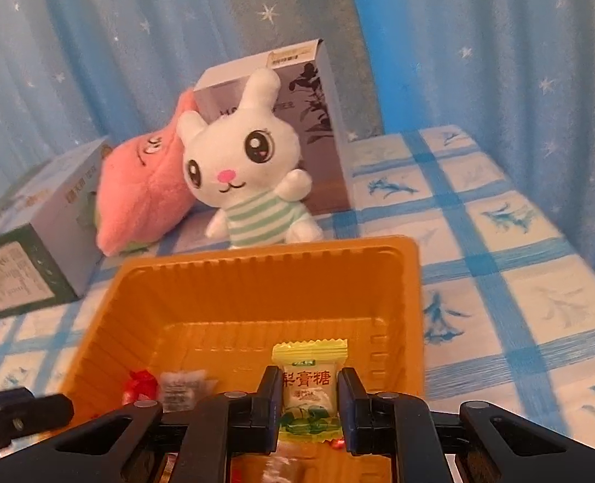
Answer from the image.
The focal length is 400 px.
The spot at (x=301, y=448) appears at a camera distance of 25.5 cm.
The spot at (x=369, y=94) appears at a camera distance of 59.0 cm.
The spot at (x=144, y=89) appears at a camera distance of 67.0 cm.
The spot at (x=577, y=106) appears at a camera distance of 48.8 cm.
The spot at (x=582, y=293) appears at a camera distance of 28.6 cm.
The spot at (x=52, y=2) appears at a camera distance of 58.1 cm.
